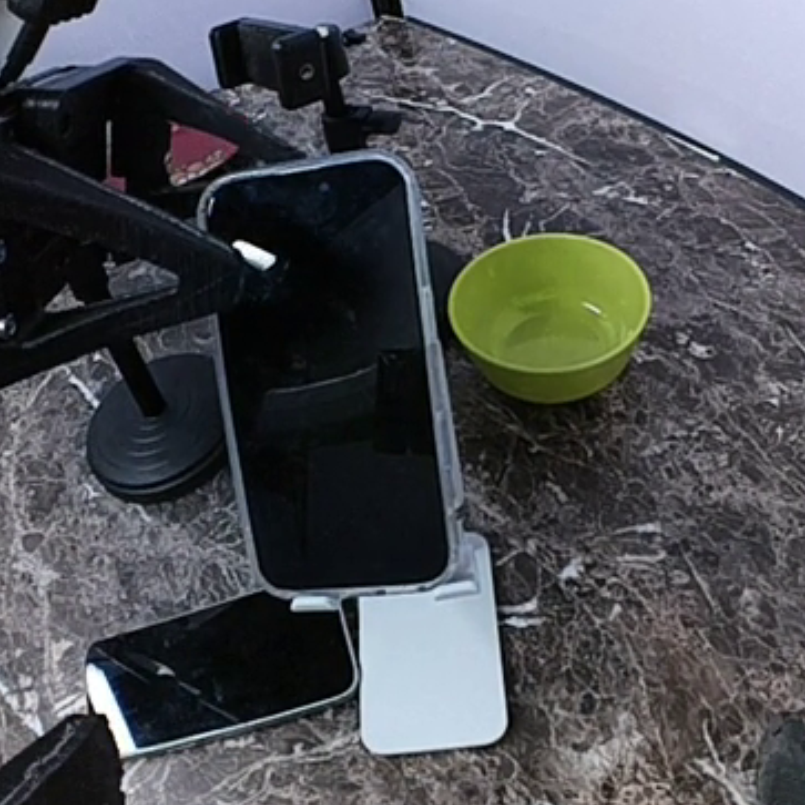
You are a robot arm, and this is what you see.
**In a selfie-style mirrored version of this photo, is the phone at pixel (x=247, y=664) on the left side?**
No

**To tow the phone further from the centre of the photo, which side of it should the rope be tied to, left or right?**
Left

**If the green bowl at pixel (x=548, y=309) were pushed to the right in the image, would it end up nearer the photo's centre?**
No

